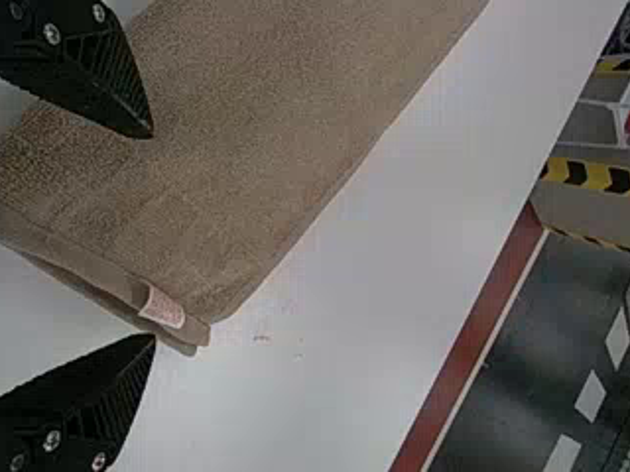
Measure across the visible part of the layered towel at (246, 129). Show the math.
Physical size ≈ 16.5 cm
Opposite edges: (129, 31), (328, 198)
Size in pixels = √((328 − 129)² + (198 − 31)²) = 260 px
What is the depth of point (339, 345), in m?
0.402
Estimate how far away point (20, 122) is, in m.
0.190
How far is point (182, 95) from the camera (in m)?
0.233
